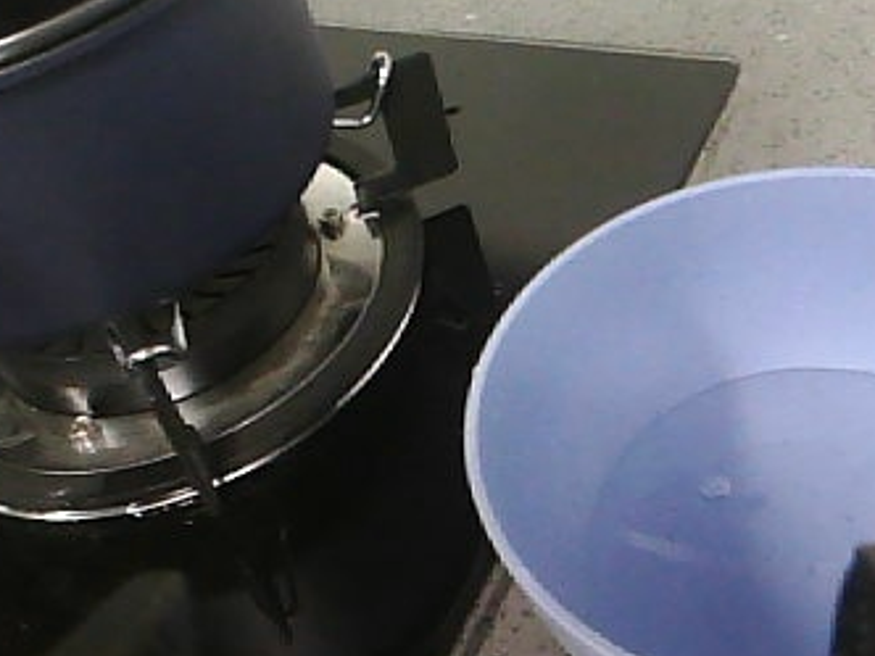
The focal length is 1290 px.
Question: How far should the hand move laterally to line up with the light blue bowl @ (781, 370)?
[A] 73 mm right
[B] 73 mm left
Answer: [A] 73 mm right

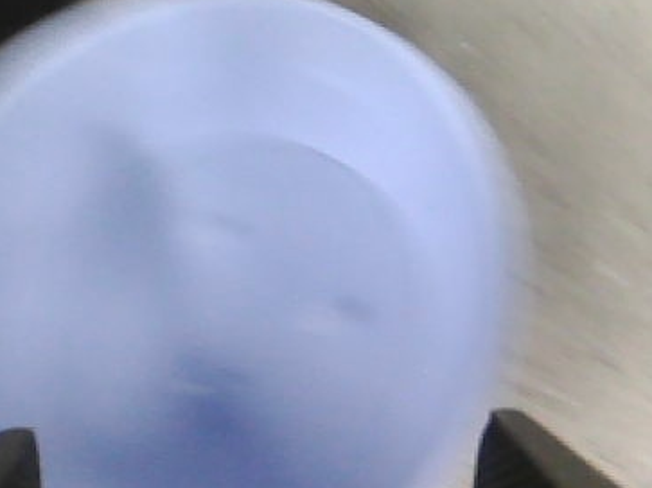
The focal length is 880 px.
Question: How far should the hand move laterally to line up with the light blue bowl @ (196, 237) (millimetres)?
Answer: 18 mm left.

